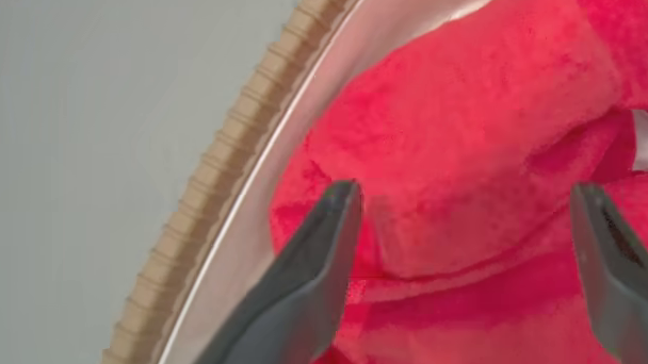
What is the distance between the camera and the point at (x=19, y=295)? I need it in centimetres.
32.7 cm

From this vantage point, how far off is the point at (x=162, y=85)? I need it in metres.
0.322 m

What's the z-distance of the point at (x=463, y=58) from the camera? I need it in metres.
0.120 m

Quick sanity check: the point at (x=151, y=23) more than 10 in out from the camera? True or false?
true

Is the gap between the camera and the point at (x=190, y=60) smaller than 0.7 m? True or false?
true

